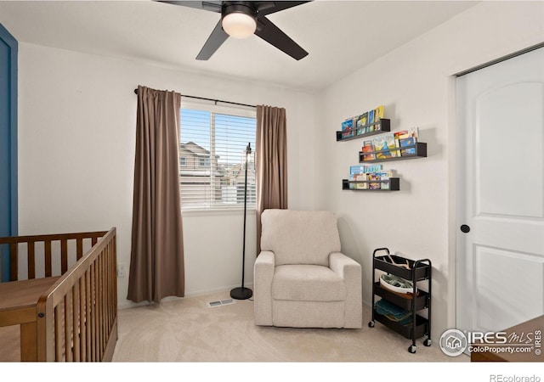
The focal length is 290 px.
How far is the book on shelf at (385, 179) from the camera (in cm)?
252.7
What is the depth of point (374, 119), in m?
2.65
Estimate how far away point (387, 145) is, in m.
2.50
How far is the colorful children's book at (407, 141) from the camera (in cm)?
225.2
